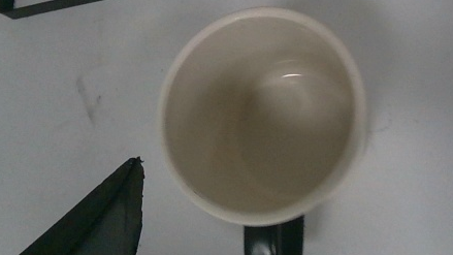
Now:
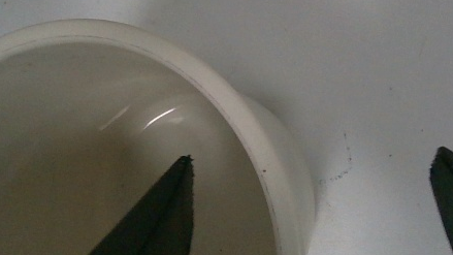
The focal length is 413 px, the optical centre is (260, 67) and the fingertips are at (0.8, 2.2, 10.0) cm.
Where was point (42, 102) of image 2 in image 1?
[229, 52]
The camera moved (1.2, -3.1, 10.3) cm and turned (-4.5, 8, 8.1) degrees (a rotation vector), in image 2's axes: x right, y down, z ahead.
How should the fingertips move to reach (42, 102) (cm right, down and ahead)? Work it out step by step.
Same point in image 1: (229, 52)
Lens distortion: small
With the camera's turn undone = (229, 52) rotated by (4.5, -8, -8.1) degrees = (166, 28)
Parallax in x = 166 - 42 = 124 px
Pixels from centre = 166 - 260 = -94 px
Depth = (focal length * move right - pixels from centre * move ahead) / parallax = (413 * 1.2 - (-94) * 10.3) / 124 = (495.6 - (-968.2)) / 124 = 1463.8 / 124 = 11.8 cm
Right of the camera = (x - centre x) * depth / focal length = (42 - 260) * 11.8 / 413 = -6.2 cm
Down from the camera = (y - centre y) * depth / focal length = (102 - 67) * 11.8 / 413 = 1.0 cm
From the fingertips = (right, down, depth) - fingertips = (-6.2, 1.0, 11.8) - (0.8, 2.2, 10.0) = (-7.0, -1.2, 1.8) cm
If I closed now, would that point be between the fingertips? no
